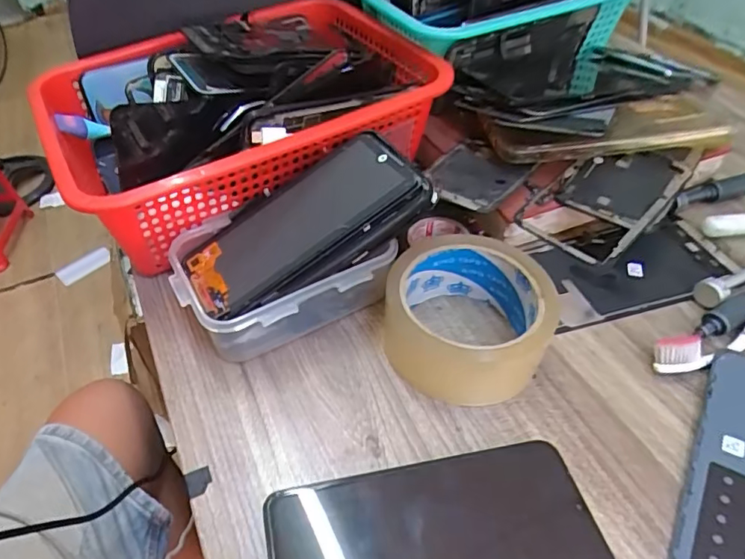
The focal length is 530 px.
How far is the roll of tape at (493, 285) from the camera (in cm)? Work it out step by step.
Edges: (383, 320), (559, 320)
Actual span ≈ 10.9 cm
Span in the image = 559 − 383 = 176 px
Distance = focal length × actual span ÷ span in the image = 530 × 10.9 ÷ 176 = 32.8 cm
